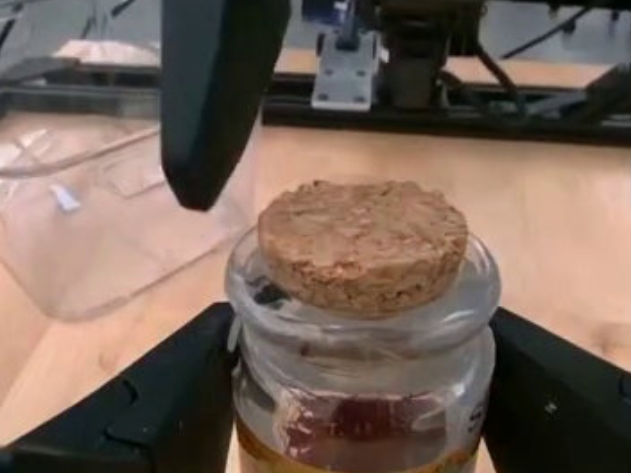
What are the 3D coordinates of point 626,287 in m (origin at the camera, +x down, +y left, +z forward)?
(0.030, -0.183, 0.349)

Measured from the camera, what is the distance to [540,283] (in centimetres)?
35.0

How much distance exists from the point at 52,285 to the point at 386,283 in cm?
27.5

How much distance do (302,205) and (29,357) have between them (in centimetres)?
26.9

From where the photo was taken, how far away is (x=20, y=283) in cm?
33.4

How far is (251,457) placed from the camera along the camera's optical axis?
87 millimetres

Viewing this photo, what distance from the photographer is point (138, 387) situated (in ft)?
0.23

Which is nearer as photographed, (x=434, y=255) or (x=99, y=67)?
(x=434, y=255)

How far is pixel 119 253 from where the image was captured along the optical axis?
310 millimetres

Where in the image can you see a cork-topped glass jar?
(363,337)

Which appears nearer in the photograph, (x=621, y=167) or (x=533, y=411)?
(x=533, y=411)

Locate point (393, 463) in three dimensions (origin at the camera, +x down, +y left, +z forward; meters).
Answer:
(0.030, -0.010, 0.077)

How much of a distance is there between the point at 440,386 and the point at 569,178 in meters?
0.41

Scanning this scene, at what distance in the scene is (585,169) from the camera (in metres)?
0.45

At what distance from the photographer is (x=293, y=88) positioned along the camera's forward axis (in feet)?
1.71

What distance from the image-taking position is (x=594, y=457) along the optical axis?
67 millimetres

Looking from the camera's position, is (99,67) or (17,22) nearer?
(17,22)
